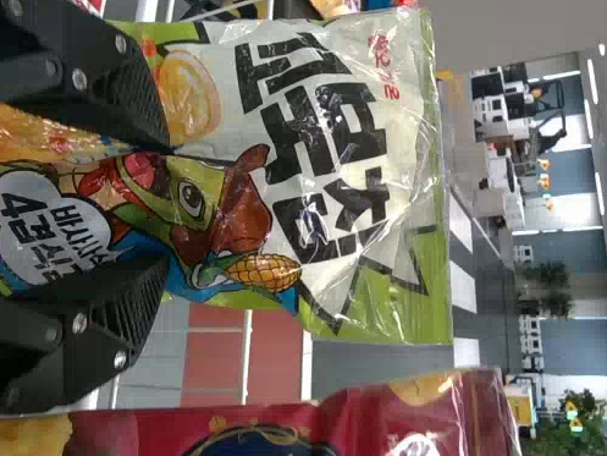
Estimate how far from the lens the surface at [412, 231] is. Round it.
Around 18 cm.
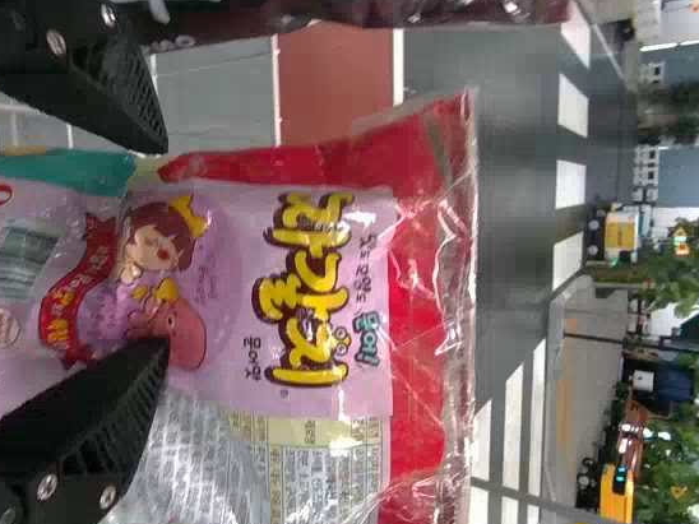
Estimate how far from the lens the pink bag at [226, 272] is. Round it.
Around 14 cm.
